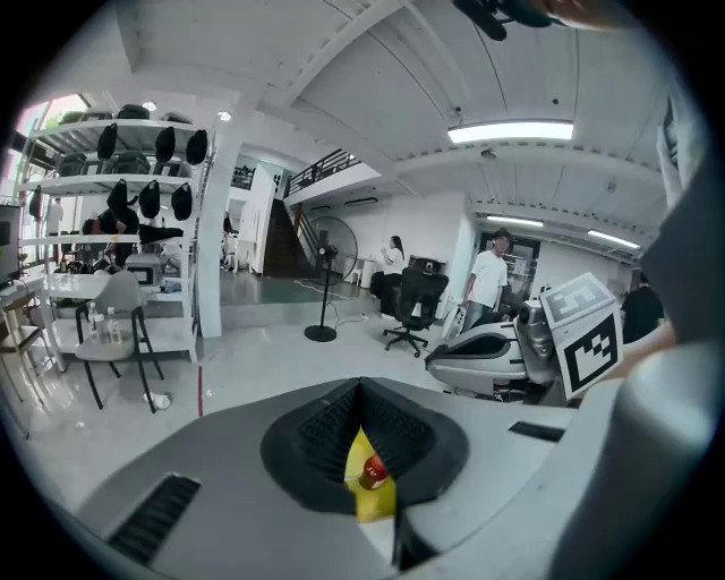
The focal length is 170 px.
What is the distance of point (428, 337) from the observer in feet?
8.979

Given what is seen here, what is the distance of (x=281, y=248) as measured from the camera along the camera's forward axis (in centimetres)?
481.8

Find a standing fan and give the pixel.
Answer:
(327,283)

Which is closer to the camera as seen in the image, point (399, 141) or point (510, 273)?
point (399, 141)

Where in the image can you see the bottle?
(372, 468)

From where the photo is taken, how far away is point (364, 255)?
190.73 inches

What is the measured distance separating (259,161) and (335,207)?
4.883 m

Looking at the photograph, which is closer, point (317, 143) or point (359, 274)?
point (359, 274)

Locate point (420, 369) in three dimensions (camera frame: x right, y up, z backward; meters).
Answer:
(0.657, -0.930, -1.797)

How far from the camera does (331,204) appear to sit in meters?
5.410

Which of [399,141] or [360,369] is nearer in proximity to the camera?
[360,369]

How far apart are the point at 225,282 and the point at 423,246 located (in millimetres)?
3989

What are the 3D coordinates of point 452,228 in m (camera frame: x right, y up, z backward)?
(1.838, 1.256, -3.187)

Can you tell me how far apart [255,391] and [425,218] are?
411.3 centimetres

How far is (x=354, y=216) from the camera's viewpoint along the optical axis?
197.48 inches

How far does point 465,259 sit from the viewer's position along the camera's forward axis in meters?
3.761

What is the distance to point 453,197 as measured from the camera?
3106 millimetres

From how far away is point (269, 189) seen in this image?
3.265 meters

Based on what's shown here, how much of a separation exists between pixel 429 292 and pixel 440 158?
210.1 cm
